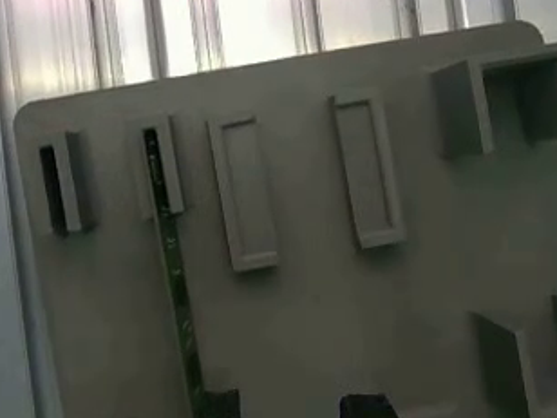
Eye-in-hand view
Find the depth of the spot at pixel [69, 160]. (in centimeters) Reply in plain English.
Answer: The depth of the spot at pixel [69, 160] is 24.4 centimeters.
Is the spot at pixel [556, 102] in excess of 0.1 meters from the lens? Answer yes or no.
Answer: yes
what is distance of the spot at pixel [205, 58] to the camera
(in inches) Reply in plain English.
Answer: In camera coordinates, the spot at pixel [205, 58] has a depth of 10.9 inches.
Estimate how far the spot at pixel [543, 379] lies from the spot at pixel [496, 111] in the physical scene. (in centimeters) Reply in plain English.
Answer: The spot at pixel [543, 379] lies at a distance from the spot at pixel [496, 111] of about 10.0 centimeters.
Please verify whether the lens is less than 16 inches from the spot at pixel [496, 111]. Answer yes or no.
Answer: yes
